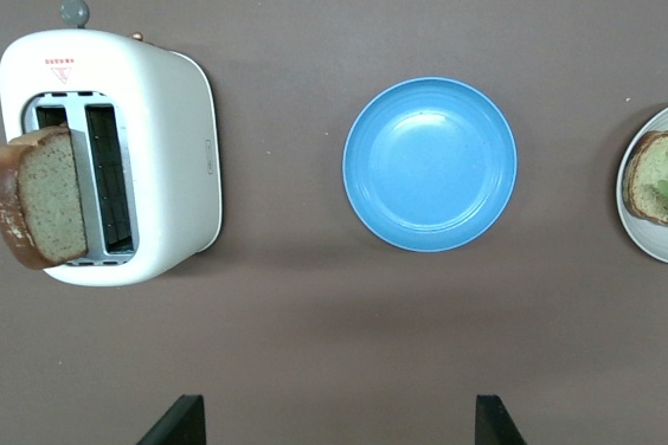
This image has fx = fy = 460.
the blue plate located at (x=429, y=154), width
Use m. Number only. 0.198
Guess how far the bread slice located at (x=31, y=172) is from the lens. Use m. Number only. 0.340
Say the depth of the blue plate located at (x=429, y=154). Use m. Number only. 0.540
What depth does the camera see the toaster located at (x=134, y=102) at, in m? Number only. 0.382
